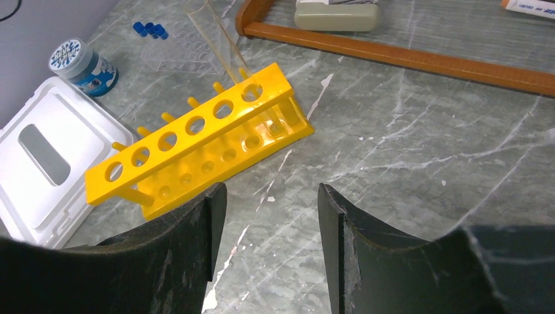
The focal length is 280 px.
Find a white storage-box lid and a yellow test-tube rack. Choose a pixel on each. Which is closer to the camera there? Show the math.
White storage-box lid: pixel (58, 135), depth ≈ 44.5 cm
Yellow test-tube rack: pixel (168, 181), depth ≈ 35.4 cm
Comparison: 35.4 < 44.5
Closer: yellow test-tube rack
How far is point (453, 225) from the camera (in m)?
0.261
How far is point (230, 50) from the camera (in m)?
0.223
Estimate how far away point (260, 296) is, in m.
0.285
